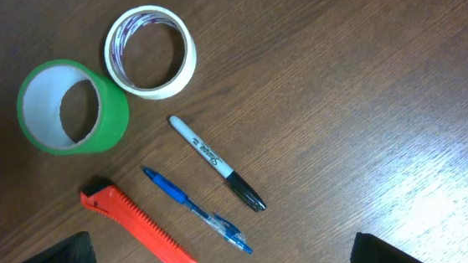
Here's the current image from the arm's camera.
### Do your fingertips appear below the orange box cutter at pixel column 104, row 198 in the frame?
yes

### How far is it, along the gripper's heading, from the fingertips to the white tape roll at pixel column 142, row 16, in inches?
9.3 in

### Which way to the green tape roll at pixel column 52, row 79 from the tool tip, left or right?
left

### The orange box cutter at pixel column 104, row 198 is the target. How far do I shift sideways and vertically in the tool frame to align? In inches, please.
left: 5.1 in, down: 3.8 in

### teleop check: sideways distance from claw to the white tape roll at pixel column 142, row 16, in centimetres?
left: 8.7 cm

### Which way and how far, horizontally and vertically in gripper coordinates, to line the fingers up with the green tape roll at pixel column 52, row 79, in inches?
left: 6.9 in, up: 0.8 in

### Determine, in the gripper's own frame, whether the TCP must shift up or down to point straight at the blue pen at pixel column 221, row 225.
down

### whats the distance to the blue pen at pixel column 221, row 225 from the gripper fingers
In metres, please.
0.198 m

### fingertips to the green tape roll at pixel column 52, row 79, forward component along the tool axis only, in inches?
7.9 in

